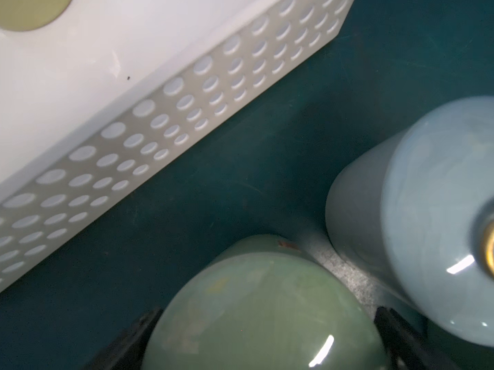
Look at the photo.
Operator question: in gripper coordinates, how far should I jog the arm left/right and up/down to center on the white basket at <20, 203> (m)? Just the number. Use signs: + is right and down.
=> [-0.094, -0.043]
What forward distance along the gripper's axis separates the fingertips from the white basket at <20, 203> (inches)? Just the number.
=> 0.4
